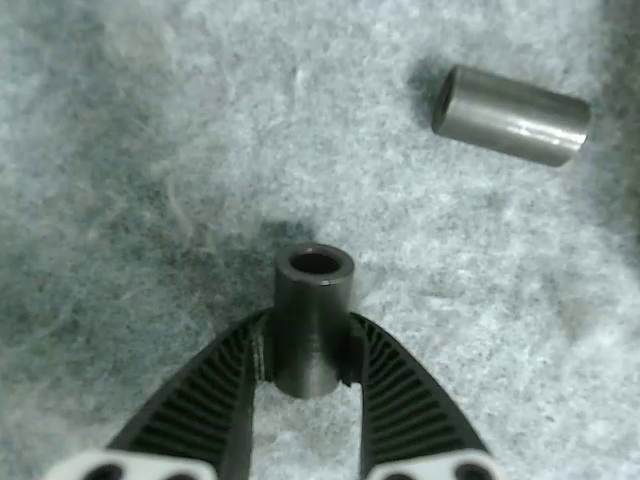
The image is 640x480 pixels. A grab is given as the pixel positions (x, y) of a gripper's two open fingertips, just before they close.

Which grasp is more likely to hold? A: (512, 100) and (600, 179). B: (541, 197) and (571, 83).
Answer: B

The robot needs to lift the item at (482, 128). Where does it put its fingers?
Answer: [[481, 197], [519, 50]]

